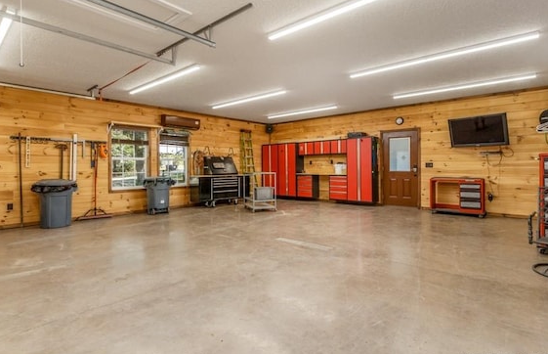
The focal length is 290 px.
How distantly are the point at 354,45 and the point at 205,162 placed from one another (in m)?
5.75

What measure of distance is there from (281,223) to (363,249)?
7.11 feet

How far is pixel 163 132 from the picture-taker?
25.9 ft

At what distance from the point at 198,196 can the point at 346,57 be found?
18.3 ft

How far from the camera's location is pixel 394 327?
81.6 inches

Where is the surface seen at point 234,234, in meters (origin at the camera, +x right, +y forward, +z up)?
(-0.67, 4.98, -0.98)

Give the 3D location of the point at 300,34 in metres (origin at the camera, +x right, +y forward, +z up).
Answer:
(0.33, 3.53, 1.77)

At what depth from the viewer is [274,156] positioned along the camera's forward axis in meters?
10.3

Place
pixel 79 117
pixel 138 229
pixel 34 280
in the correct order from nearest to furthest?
pixel 34 280 → pixel 138 229 → pixel 79 117

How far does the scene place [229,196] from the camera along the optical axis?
8563mm

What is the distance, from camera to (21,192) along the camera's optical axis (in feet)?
18.9

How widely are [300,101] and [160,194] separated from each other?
165 inches

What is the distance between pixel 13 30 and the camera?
11.3ft

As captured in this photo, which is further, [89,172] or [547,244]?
[89,172]

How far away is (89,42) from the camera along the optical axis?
12.2 feet

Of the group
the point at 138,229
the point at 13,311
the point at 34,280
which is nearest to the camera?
the point at 13,311

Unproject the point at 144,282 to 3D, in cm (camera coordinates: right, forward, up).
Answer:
(-132, 297, -106)

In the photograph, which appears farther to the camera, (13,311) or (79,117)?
(79,117)

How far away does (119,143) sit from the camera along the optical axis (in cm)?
714

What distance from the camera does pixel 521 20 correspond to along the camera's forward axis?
317 cm

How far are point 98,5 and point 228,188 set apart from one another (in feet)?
20.0

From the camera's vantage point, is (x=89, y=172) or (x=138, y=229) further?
(x=89, y=172)

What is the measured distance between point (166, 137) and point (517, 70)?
785 centimetres
